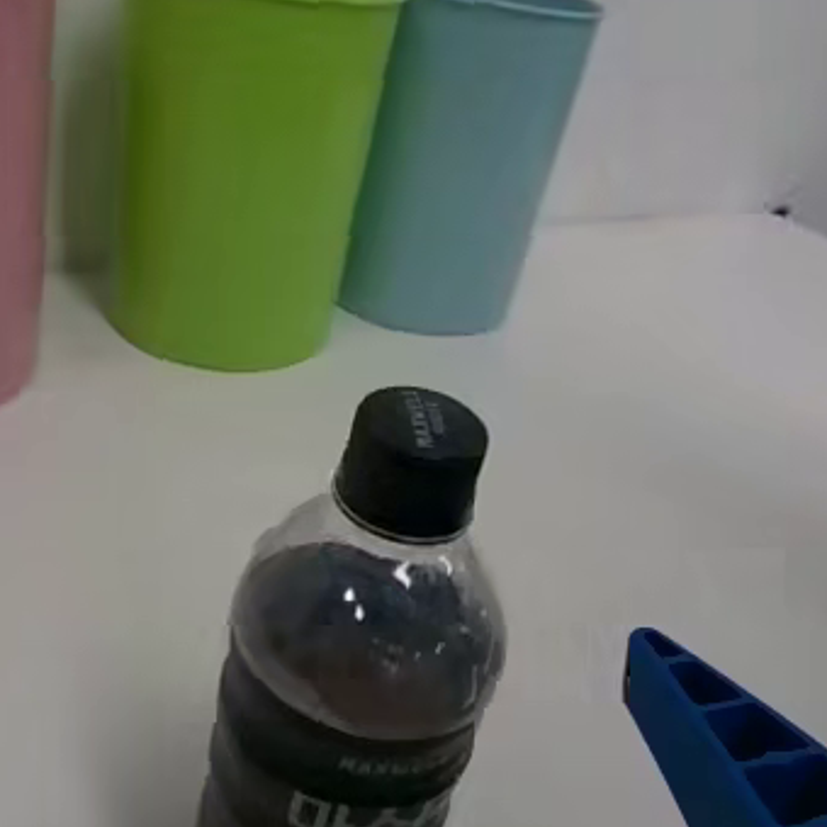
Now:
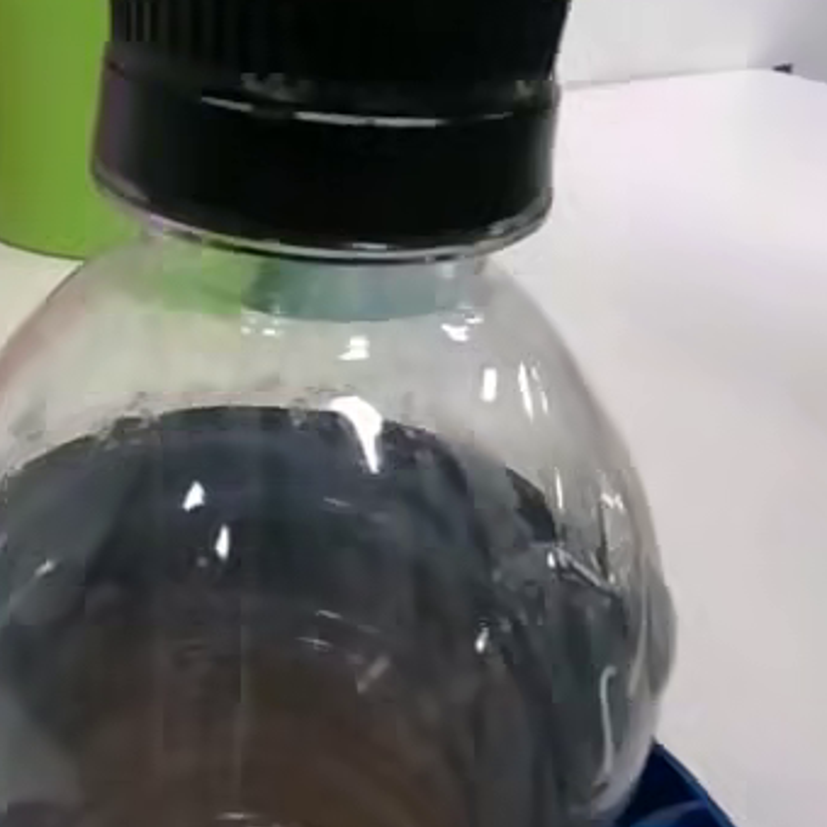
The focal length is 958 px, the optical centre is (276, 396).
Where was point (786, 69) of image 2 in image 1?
[783, 213]
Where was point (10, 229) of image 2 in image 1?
[148, 340]
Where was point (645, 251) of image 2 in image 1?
[623, 391]
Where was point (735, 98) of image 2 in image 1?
[731, 243]
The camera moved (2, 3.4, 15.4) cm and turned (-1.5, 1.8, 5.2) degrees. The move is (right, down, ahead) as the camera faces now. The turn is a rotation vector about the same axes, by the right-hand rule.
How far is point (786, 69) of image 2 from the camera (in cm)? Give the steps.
Same point in image 1: (783, 213)
Lens distortion: small
Corrected for the turn = (783, 213) rotated by (1.5, -1.8, -5.2) degrees = (729, 146)
Disparity in y = 146 - 69 = 77 px
Pixels from centre = 146 - 396 = -250 px
Depth = (focal length · move down - pixels from centre · move ahead) / disparity = (958 · 3.4 - (-250) · 15.4) / 77 = (3257.2 - (-3850)) / 77 = 7107.2 / 77 = 92.3 cm
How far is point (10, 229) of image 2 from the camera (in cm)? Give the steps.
Same point in image 1: (148, 340)
Lens distortion: small
Corrected for the turn = (148, 340) rotated by (1.5, -1.8, -5.2) degrees = (111, 328)
Disparity in x = 111 - 10 = 101 px
Pixels from centre = 111 - 276 = -165 px
Depth = (focal length · move right - pixels from centre · move ahead) / disparity = (958 · 2 - (-165) · 15.4) / 101 = (1916 - (-2541)) / 101 = 4457 / 101 = 44.1 cm
